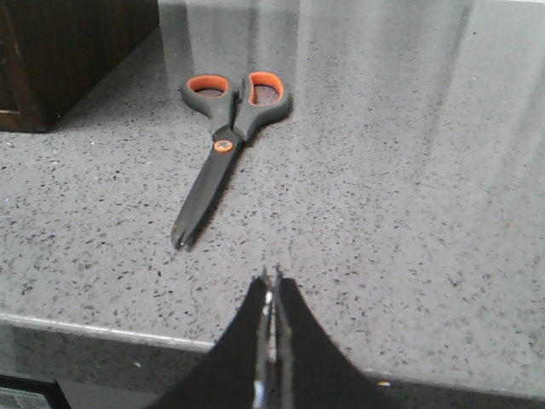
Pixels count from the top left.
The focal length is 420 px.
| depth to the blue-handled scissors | Not in this picture |
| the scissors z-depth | 239 millimetres |
